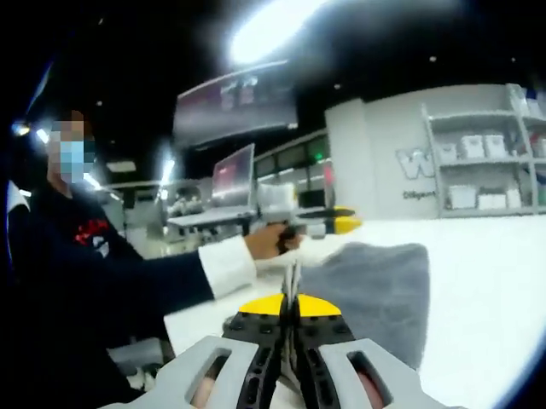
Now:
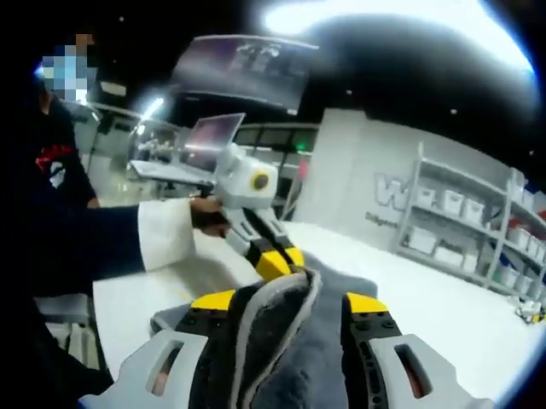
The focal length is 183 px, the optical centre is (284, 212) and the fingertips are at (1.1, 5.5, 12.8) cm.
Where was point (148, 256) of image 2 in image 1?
[216, 285]
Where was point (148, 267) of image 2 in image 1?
[216, 294]
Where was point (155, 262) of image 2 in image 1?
[223, 289]
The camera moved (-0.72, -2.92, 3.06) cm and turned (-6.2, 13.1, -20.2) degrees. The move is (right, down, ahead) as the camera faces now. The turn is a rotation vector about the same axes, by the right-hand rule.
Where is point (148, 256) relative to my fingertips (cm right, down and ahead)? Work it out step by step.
Match in image 1: (216, 285)
Lens distortion: too large to triangulate
Depth by eye ≈ 19.5 cm
Right of the camera ≈ -18.7 cm
Down from the camera ≈ 6.2 cm
From the fingertips = (right, down, depth) - fingertips = (-18.7, 6.2, 19.5) - (1.1, 5.5, 12.8) = (-19.8, 0.7, 6.7) cm
Between the fingers? no
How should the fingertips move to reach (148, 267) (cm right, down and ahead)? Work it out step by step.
Match in image 1: (216, 294)
Lens distortion: too large to triangulate
Depth by eye ≈ 19.5 cm
Right of the camera ≈ -19.2 cm
Down from the camera ≈ 7.7 cm
From the fingertips = (right, down, depth) - fingertips = (-19.2, 7.7, 19.5) - (1.1, 5.5, 12.8) = (-20.3, 2.2, 6.7) cm
Between the fingers? no
